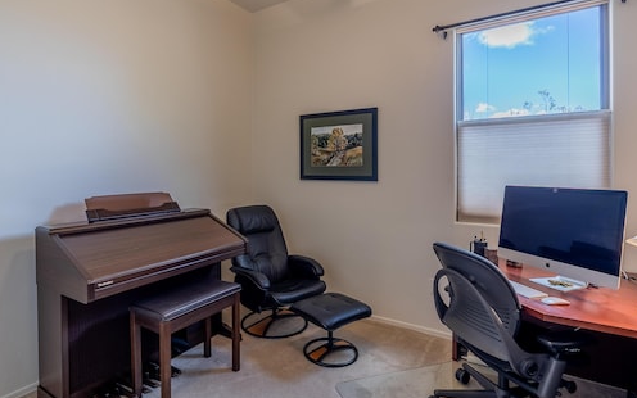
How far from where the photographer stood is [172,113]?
9.66ft

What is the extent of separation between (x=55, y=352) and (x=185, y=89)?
7.27 ft

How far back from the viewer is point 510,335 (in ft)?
5.73

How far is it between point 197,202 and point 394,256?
1861 millimetres

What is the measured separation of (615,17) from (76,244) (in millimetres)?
3530

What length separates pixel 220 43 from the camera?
3.42 meters

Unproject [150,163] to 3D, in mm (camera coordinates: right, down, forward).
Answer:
(-1378, -290, 2760)

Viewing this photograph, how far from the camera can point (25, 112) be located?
6.42 feet

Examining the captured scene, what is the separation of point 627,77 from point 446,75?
1.06 m

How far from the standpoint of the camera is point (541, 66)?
268 centimetres

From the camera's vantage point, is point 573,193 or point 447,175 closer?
point 573,193

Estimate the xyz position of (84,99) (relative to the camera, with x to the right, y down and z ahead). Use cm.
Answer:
(-162, -69, 227)

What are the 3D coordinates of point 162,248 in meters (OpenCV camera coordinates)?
(-0.97, 0.30, 2.10)

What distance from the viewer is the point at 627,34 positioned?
93.7 inches

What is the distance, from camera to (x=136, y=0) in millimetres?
2594

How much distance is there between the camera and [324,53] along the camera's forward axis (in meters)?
3.43

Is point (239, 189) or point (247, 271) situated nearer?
point (247, 271)

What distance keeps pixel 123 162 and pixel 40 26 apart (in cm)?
100

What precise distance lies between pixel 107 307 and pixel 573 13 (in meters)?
3.69

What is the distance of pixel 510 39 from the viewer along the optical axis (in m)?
2.77

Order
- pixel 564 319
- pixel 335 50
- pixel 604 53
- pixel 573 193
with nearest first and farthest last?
1. pixel 564 319
2. pixel 573 193
3. pixel 604 53
4. pixel 335 50

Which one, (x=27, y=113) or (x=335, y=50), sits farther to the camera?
(x=335, y=50)

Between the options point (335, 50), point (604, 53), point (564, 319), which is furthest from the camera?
point (335, 50)
